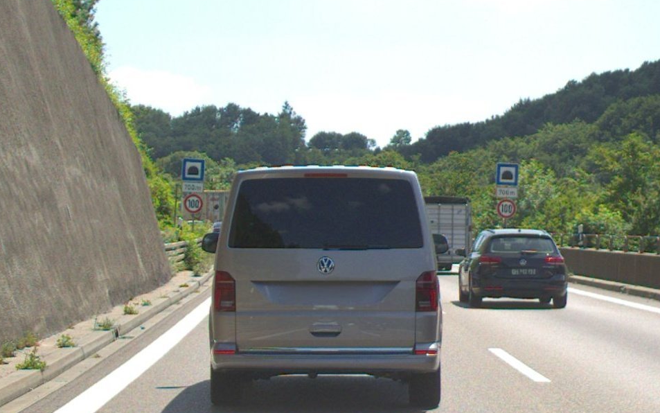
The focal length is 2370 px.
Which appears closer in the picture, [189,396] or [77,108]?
[189,396]

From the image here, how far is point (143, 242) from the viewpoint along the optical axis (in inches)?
1705

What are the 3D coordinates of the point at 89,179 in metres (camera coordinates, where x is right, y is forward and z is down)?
(-3.65, 36.16, -0.40)

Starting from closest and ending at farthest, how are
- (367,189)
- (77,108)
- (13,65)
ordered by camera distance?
(367,189) < (13,65) < (77,108)

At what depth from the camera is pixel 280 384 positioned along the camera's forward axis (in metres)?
18.4

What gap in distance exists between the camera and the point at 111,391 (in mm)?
21030

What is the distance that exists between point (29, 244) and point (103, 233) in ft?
30.1

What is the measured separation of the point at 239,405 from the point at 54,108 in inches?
626

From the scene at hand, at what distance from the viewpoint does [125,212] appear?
4093cm

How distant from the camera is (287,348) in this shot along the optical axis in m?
17.9

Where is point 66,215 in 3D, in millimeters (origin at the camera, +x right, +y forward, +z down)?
(-3461, 31334, 121)

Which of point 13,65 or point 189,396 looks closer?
point 189,396

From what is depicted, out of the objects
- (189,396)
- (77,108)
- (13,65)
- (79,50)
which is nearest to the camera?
(189,396)

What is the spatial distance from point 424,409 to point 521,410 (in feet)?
2.79

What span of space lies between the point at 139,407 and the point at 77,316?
10142 millimetres

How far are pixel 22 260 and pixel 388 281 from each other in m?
9.18

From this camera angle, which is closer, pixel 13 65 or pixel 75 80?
pixel 13 65

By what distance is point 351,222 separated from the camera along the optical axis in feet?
59.1

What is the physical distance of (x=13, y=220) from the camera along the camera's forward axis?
26286mm

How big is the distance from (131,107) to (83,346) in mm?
23487

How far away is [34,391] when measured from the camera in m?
20.4

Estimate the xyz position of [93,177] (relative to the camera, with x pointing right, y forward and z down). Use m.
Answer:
(-3.67, 36.90, -0.44)

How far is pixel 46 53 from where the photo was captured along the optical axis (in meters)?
34.5
